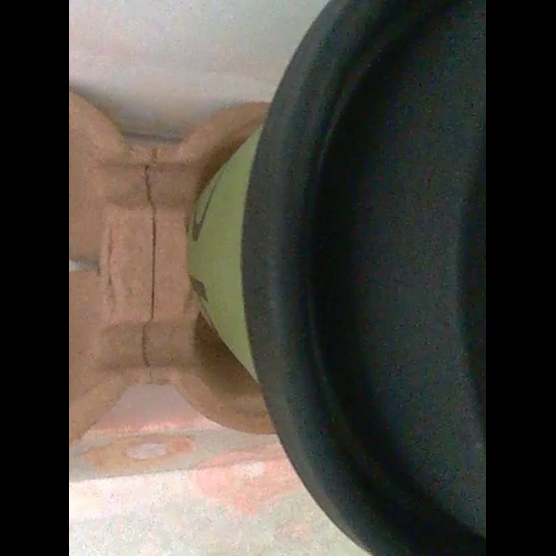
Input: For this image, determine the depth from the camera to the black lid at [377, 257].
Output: 5.2 centimetres.
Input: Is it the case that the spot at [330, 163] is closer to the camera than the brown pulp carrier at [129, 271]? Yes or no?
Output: Yes.
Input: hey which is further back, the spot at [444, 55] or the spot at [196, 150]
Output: The spot at [196, 150].
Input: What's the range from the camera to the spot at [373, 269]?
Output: 5.2 centimetres.
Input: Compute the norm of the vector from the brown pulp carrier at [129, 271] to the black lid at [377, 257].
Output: 10.7 centimetres.
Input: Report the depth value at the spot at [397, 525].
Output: 6.1 centimetres.
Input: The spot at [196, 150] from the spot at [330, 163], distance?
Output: 10.5 centimetres.
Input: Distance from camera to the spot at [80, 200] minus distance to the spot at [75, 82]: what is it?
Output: -2.3 centimetres.
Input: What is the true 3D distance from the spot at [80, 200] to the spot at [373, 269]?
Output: 12.0 centimetres.
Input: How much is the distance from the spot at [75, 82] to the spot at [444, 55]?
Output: 15.4 centimetres.
